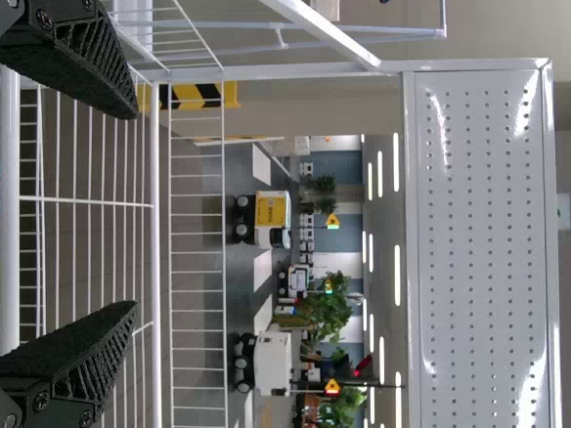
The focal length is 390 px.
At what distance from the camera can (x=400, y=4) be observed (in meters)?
1.490

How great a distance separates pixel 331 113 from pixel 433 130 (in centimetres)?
135.7

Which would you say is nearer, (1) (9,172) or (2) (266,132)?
(1) (9,172)

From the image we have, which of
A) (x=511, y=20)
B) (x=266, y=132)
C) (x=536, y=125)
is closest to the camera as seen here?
(x=536, y=125)

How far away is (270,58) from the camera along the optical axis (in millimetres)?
1564

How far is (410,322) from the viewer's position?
1.647 ft

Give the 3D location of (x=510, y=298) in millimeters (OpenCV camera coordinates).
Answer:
(292, 110, 494)

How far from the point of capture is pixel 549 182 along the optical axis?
49.0 cm

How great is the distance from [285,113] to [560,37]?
1.121m

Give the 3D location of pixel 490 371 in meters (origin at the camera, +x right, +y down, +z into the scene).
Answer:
(0.266, 0.205, 0.495)

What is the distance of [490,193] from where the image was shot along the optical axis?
49.5 cm

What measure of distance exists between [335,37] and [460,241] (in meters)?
0.298

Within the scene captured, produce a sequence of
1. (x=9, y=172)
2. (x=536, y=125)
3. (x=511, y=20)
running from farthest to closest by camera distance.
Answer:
(x=511, y=20)
(x=536, y=125)
(x=9, y=172)

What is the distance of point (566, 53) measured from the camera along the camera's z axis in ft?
4.667

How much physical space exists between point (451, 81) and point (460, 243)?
0.700 ft

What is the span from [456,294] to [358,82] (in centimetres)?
120.5

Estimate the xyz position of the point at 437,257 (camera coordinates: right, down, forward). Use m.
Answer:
(0.198, 0.057, 0.500)

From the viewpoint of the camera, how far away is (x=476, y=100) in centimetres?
49.6

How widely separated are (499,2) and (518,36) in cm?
15.4

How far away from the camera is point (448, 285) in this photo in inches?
19.63

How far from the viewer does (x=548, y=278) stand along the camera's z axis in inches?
19.34

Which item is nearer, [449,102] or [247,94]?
[449,102]

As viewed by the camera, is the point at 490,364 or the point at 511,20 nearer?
the point at 490,364
